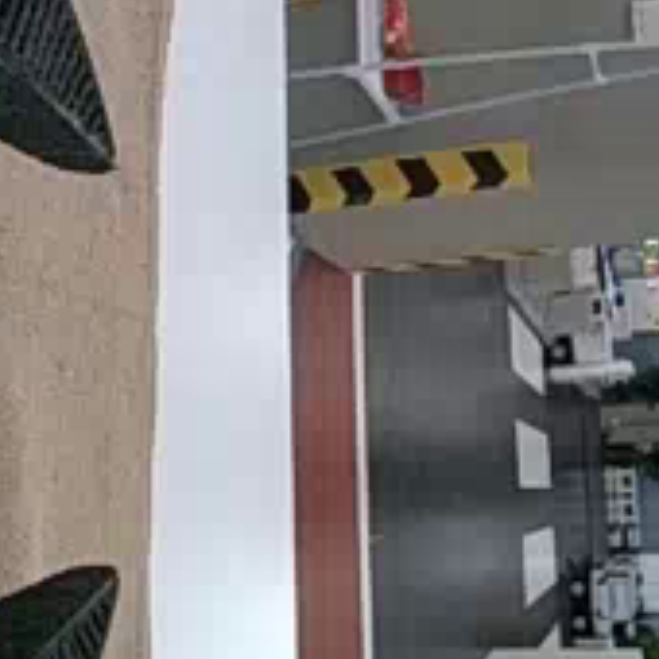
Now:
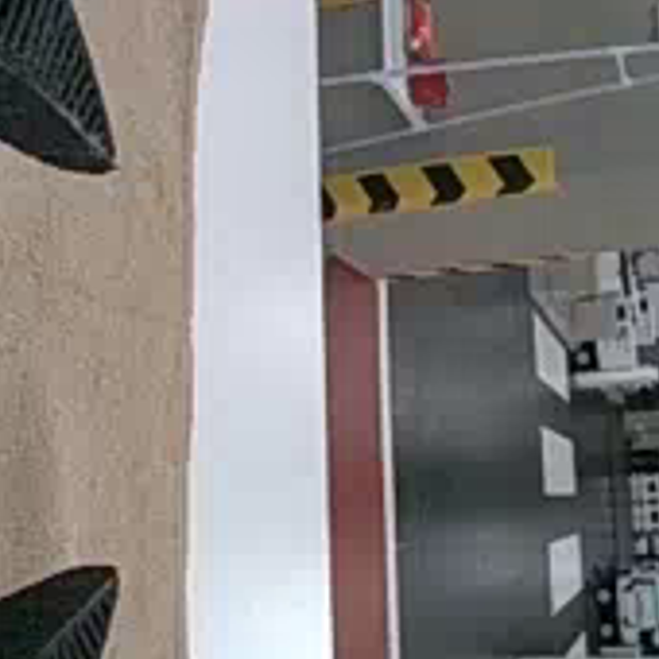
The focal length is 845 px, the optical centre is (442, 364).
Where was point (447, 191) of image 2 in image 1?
[422, 185]
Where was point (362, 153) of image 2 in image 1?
[337, 146]
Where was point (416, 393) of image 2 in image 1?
[391, 387]
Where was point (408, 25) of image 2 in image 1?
[384, 19]
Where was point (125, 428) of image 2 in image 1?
[90, 421]
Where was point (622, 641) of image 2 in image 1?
[594, 633]
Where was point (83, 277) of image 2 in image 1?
[48, 273]
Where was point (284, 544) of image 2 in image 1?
[250, 535]
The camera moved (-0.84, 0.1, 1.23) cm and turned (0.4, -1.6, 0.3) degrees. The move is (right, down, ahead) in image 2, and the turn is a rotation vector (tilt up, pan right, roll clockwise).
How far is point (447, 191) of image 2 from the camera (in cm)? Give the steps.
In image 1: (422, 185)
Lens distortion: small
With the camera's turn undone = (422, 185) rotated by (-0.4, 1.6, -0.3) degrees = (445, 191)
Shift in x = 445 - 447 = -2 px, too small to triangulate
Depth by eye ≈ 231.4 cm
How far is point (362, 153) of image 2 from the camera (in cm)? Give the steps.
In image 1: (337, 146)
Lens distortion: small
With the camera's turn undone = (337, 146) rotated by (-0.4, 1.6, -0.3) degrees = (360, 153)
Shift in x = 360 - 362 = -2 px, too small to triangulate
Depth by eye ≈ 233.8 cm
